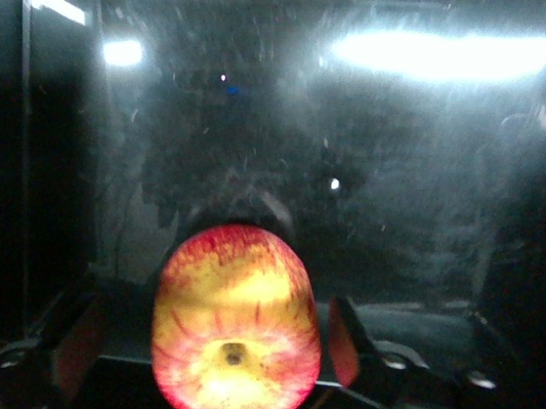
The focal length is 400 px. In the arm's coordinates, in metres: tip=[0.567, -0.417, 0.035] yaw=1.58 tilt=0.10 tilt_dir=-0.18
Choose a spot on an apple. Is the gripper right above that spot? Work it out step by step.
Apple: at (236, 332)
Spot straight below the gripper: (216, 318)
Offset right in the image ≈ 0.009 m
Offset up in the image ≈ 0.012 m (measured parallel to the ground, though from here the point appears below the landing spot)
Image right, in the arm's axes = (cos(yaw), sin(yaw)) = (cos(1.58), sin(1.58)) = (-0.009, 1.000)
Image up, in the arm's axes = (-sin(yaw), cos(yaw)) = (-1.000, -0.009)
Move = offset right * image right + offset up * image up = 0.009 * (-0.009, 1.000) + 0.012 * (-1.000, -0.009) = (-0.012, 0.009) m
New position = tip + move = (0.567, -0.417) + (-0.012, 0.009) = (0.555, -0.408) m
Length of the move = sqrt((-0.012)^2 + 0.009^2) = 0.015 m
Lined up (within 0.02 m)? 0.015 < 0.02, so yes
